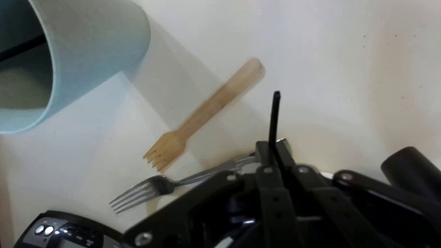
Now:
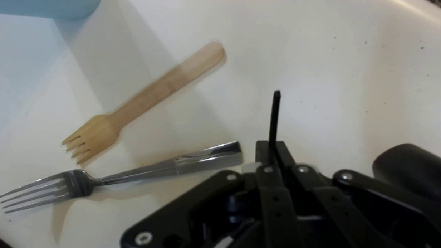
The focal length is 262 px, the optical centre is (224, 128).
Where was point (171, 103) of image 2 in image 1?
[223, 115]
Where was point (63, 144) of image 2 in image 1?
[144, 158]
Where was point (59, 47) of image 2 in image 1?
[125, 85]
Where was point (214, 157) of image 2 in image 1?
hidden
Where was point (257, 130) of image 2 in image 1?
[300, 127]
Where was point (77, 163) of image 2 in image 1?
[157, 170]
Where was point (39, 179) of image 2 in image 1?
[132, 186]
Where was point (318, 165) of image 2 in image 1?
[358, 149]
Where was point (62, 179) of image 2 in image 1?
[148, 183]
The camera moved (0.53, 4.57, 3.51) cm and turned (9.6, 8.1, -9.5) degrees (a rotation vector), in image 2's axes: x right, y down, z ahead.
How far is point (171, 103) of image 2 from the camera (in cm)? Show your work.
Match in image 1: (223, 115)
Lens distortion: small
Corrected for the turn = (223, 115) rotated by (-9.6, -8.1, 9.5) degrees = (184, 156)
Disparity in y = 156 − 103 = 53 px
Pixels from centre = 156 − 128 = 28 px
Depth = (focal length × move down − pixels from centre × move ahead) / disparity = (262 × 4.57 − 28 × 3.51) / 53 = (1197.34 − 98.28) / 53 = 1099.06 / 53 = 20.7 cm
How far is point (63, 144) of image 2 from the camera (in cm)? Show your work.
Match in image 1: (144, 158)
Lens distortion: small
Corrected for the turn = (144, 158) rotated by (-9.6, -8.1, 9.5) degrees = (90, 188)
Disparity in y = 188 − 144 = 44 px
Pixels from centre = 188 − 128 = 60 px
Depth = (focal length × move down − pixels from centre × move ahead) / disparity = (262 × 4.57 − 60 × 3.51) / 44 = (1197.34 − 210.6) / 44 = 986.74 / 44 = 22.4 cm
